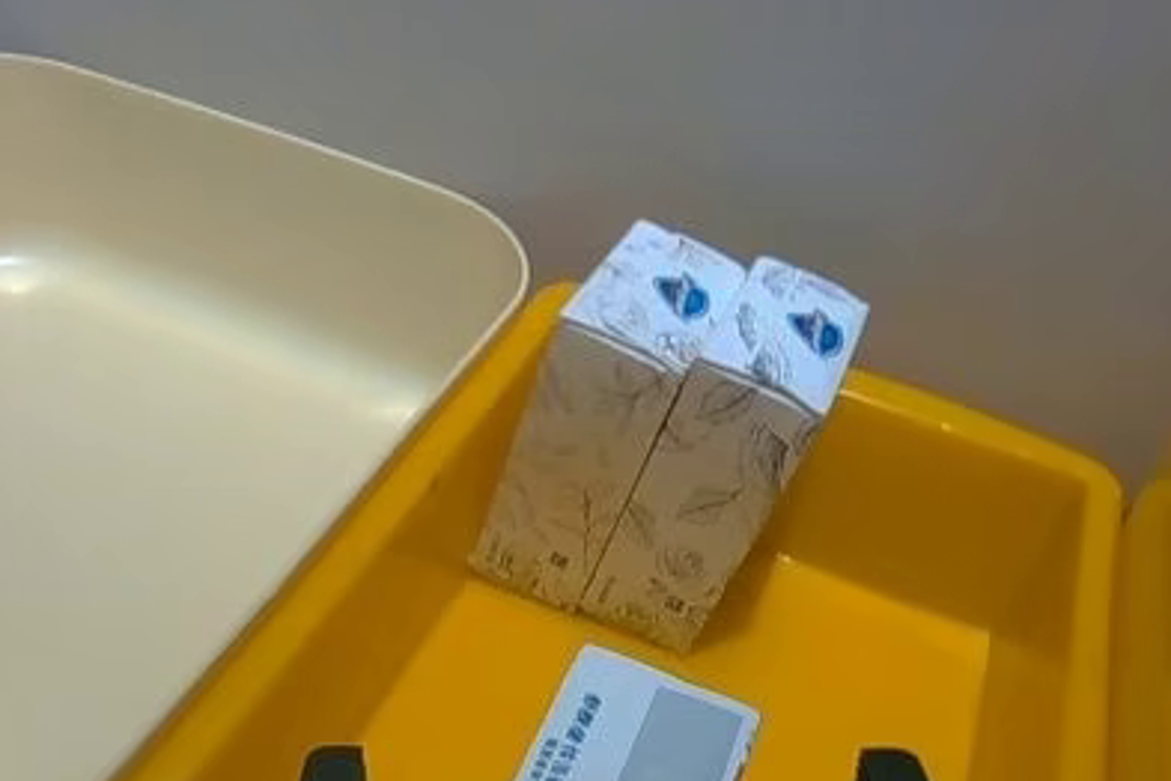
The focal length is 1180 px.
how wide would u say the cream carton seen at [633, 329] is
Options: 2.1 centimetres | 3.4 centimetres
3.4 centimetres
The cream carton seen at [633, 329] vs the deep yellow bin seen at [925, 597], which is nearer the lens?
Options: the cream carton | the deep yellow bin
the cream carton
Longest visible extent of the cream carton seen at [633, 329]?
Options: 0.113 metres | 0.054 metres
0.113 metres
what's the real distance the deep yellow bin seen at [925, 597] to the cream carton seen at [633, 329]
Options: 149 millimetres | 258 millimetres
149 millimetres
